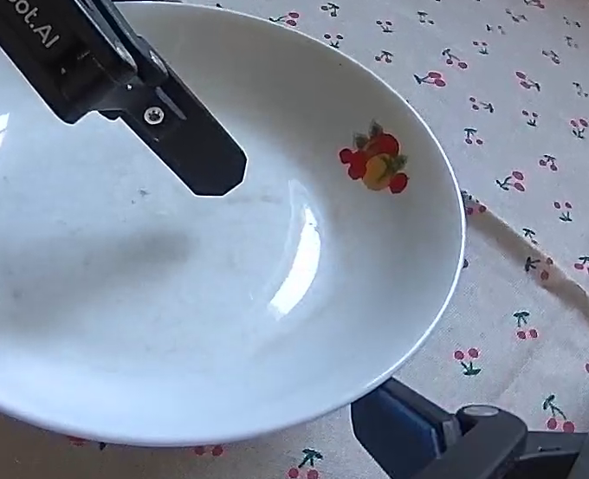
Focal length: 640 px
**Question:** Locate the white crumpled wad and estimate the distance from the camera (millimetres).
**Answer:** can't see any white crumpled wad

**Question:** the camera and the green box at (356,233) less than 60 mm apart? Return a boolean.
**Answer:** not in view

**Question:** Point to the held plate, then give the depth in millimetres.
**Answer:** (153,249), 156 mm

